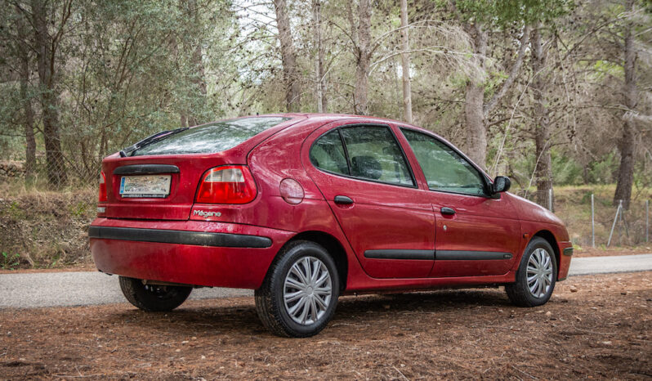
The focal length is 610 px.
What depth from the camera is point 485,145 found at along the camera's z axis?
695 inches

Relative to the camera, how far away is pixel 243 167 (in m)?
4.11

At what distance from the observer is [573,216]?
30.2m

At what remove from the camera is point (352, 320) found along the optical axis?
526 cm

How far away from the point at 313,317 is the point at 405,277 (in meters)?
1.08

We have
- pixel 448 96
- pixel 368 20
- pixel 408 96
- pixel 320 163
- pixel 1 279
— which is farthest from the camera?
pixel 448 96

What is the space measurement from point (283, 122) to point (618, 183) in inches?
1170

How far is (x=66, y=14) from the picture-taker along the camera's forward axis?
42.0 ft

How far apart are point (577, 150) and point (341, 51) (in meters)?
12.0

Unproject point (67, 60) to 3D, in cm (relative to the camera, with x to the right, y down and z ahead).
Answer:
(-556, -279, 1309)

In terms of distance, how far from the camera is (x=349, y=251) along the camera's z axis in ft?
15.1

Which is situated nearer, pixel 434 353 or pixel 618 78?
pixel 434 353

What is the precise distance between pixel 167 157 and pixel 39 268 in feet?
20.9

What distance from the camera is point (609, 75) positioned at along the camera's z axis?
28.0m

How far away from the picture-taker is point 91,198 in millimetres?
11500

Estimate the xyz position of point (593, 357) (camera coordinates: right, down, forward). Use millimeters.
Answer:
(1684, 1052, 3828)

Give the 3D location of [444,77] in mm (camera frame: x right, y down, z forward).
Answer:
(2991, -2848, 15305)

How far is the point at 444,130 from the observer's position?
2192 cm

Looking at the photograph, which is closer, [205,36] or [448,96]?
[205,36]

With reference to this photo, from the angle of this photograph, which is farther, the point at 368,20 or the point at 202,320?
the point at 368,20

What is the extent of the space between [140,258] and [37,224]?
7050 millimetres

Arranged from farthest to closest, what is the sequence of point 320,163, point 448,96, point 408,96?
point 448,96 → point 408,96 → point 320,163

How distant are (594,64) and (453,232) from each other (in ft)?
82.5
